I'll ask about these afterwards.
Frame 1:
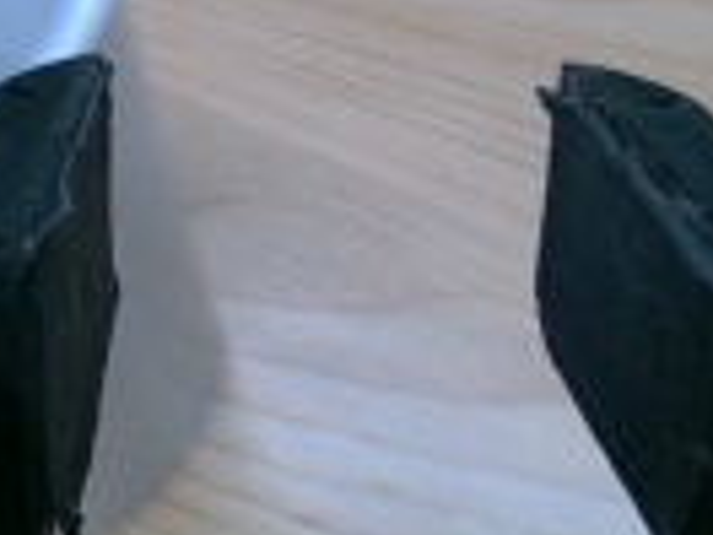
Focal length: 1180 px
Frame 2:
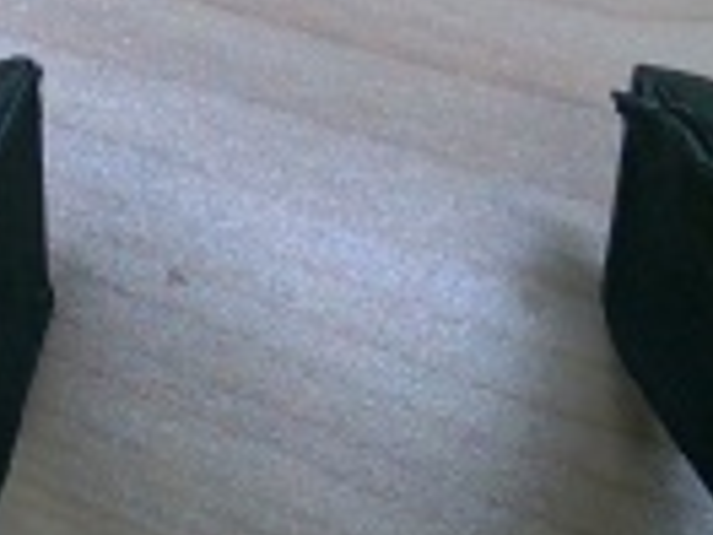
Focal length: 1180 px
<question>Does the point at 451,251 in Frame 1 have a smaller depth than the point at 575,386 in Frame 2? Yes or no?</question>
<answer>No</answer>
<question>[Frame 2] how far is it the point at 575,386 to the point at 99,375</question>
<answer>4.2 cm</answer>
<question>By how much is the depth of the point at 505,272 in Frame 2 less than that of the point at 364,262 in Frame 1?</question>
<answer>12.9 cm</answer>
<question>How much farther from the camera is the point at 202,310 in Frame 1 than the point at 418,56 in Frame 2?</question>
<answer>9.7 cm</answer>
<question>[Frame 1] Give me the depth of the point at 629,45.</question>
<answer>27.2 cm</answer>
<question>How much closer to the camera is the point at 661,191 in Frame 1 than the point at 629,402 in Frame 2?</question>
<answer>2.5 cm</answer>
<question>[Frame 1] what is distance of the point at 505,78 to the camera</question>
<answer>26.9 cm</answer>
